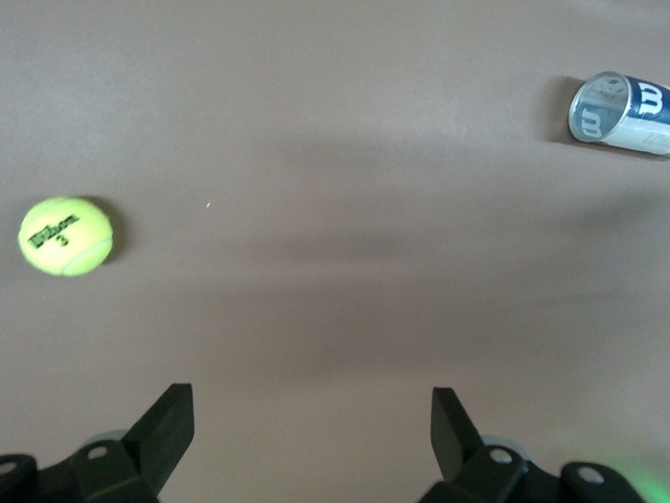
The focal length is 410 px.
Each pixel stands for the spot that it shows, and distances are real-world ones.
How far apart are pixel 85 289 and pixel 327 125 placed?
0.296m

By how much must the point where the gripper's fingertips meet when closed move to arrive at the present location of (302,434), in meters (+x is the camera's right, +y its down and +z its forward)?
(-0.036, 0.166, 0.354)

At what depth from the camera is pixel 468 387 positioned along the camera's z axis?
0.570m

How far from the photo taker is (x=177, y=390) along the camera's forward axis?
0.144 meters

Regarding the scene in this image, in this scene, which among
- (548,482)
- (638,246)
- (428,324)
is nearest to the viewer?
(548,482)

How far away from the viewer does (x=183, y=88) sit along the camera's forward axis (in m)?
0.378

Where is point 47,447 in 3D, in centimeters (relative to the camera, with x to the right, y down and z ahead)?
(-31.5, 20.8, 43.6)

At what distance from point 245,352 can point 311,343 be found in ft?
0.254

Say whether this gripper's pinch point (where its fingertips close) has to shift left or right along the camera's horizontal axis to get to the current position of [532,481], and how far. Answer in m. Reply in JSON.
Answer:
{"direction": "right", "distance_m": 0.059}

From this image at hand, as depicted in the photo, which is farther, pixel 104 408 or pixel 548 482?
pixel 104 408

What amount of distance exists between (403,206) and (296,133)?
147 mm

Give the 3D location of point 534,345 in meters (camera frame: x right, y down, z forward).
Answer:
(0.283, 0.129, 0.582)

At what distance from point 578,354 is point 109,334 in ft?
2.087

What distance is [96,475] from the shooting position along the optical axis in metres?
0.098

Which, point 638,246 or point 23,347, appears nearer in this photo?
point 23,347

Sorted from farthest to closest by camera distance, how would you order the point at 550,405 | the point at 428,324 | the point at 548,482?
the point at 550,405
the point at 428,324
the point at 548,482

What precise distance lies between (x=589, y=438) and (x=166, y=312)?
695 mm

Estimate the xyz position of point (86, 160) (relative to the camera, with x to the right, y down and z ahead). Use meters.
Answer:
(-0.233, -0.088, 0.373)

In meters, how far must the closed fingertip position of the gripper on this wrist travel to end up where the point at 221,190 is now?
0.299

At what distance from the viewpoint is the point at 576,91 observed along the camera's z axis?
488 millimetres

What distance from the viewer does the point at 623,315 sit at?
0.614 m

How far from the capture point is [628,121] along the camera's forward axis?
44.0 centimetres

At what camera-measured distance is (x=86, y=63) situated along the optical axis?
353 millimetres

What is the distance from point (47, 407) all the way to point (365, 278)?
0.369 m

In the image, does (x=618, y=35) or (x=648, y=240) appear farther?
(x=648, y=240)

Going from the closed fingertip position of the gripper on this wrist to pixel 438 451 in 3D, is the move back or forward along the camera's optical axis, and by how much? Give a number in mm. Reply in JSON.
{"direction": "back", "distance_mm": 24}

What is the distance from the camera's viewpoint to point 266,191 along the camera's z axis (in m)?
0.424
